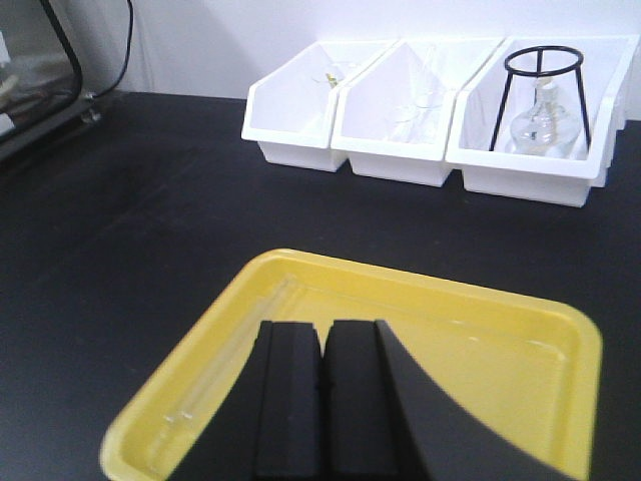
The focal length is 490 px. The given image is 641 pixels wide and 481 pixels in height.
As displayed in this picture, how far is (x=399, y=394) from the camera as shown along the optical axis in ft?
0.286

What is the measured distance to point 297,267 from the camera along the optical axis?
0.522 metres

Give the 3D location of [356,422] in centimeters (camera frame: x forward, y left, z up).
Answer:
(8.9, -0.6, -3.5)

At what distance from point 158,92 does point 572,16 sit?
89.6cm

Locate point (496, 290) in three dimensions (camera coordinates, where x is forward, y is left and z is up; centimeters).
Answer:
(47.2, -16.6, -5.9)

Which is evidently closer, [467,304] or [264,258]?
[467,304]

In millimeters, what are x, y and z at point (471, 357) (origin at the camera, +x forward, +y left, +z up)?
(417, -125, -108)

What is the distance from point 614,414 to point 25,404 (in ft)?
1.701

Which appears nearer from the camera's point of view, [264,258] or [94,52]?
[264,258]

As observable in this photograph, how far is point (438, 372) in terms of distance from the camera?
41.3 centimetres

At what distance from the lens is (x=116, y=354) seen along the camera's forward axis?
51.8cm

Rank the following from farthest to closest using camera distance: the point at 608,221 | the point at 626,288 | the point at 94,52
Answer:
the point at 94,52 > the point at 608,221 > the point at 626,288

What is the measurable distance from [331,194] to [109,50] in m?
0.812

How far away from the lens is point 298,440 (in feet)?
0.261

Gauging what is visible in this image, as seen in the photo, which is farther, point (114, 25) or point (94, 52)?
point (94, 52)

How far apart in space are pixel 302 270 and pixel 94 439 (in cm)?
24.3

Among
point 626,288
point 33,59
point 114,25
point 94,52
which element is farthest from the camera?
point 94,52

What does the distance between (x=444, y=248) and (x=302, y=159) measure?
10.94 inches

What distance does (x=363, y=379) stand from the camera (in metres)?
0.102

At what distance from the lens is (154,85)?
3.815ft

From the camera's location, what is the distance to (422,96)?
30.40 inches

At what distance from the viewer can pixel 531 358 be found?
0.404m

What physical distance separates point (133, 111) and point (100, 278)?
60.5cm
